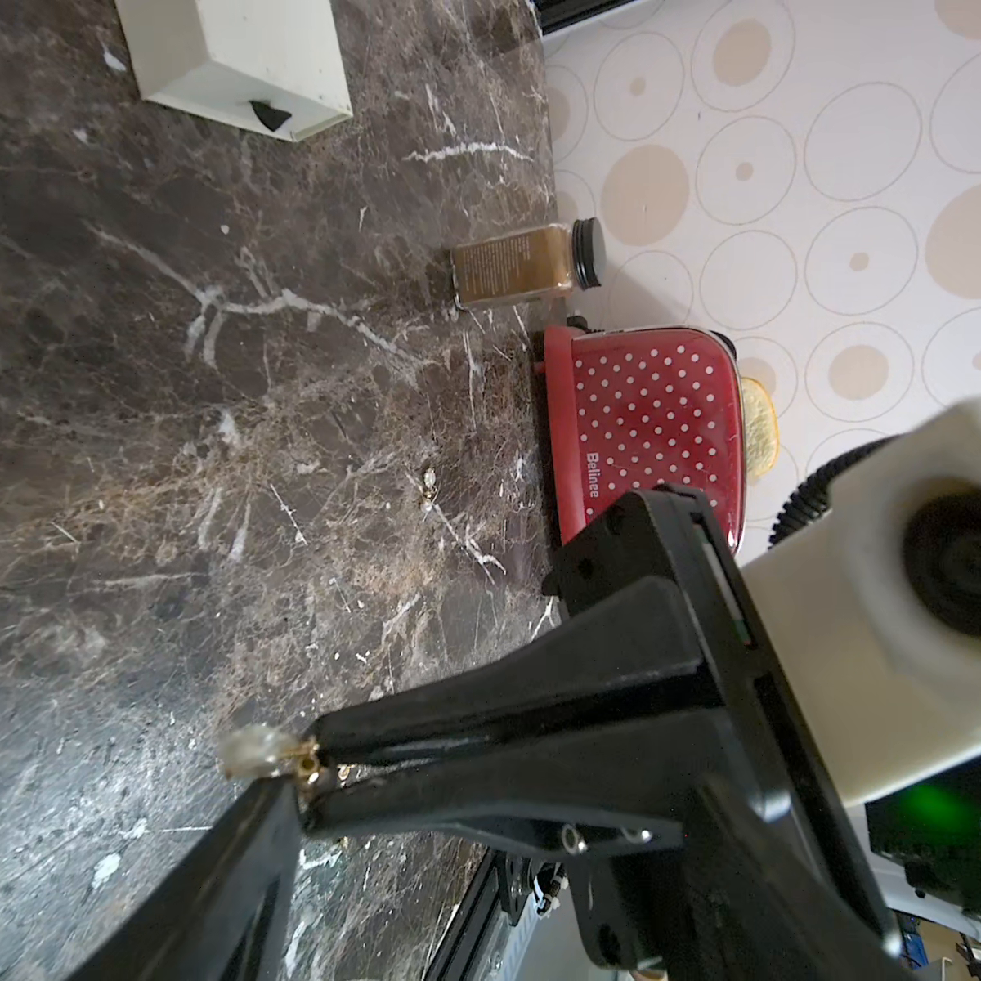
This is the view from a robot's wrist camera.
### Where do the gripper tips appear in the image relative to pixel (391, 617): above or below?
Below

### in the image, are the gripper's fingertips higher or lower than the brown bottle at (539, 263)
Lower

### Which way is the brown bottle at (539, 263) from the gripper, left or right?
Right

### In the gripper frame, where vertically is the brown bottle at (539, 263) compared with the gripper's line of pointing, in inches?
1.9 inches up

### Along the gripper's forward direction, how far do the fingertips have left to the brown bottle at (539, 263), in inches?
About 13.3 inches

